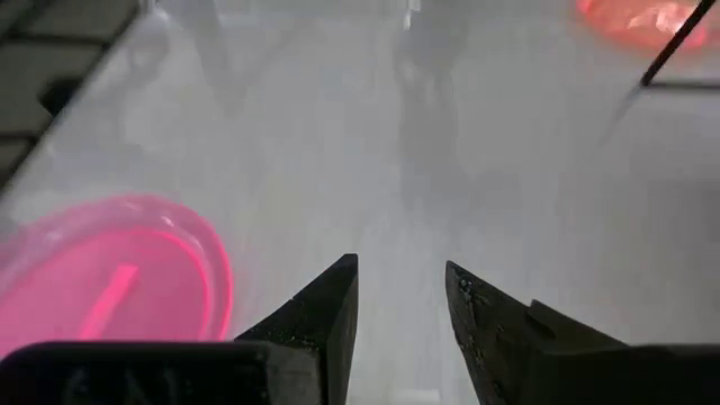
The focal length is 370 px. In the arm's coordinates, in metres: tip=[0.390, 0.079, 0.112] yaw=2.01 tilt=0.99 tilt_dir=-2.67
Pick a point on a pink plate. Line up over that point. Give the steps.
Pink plate: pixel (107, 281)
Where the gripper would land: (388, 361)
Error right in the image ≈ -0.176 m
Error up in the image ≈ 0.045 m
Image right, in the arm's axes = (cos(yaw), sin(yaw)) = (cos(2.01), sin(2.01)) = (-0.425, 0.905)
Image up, in the arm's axes = (-sin(yaw), cos(yaw)) = (-0.905, -0.425)
Move = error right × image right + error up × image up = -0.176 × (-0.425, 0.905) + 0.045 × (-0.905, -0.425) = (0.034, -0.178) m
Goal = tip + move = (0.390, 0.079) + (0.034, -0.178) = (0.424, -0.099) m
Distance to move = √(0.034² + (-0.178)²) = 0.181 m
Lined up to begin with (within 0.02 m)? 0.181 ≥ 0.02, so no
